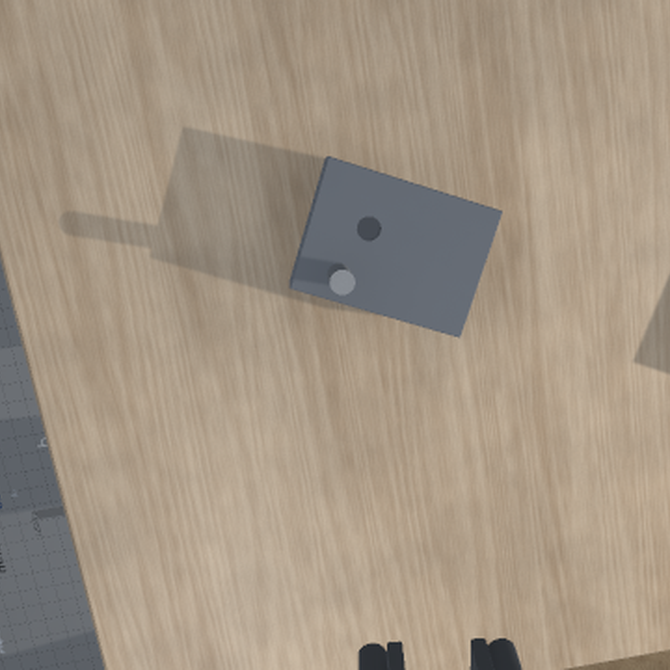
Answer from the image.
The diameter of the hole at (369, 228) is 10 millimetres.
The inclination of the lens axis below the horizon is 78 degrees.
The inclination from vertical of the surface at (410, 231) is 90 degrees.
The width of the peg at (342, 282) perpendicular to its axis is 10 millimetres.
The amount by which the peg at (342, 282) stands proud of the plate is 24 millimetres.
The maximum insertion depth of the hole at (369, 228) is 8 millimetres.
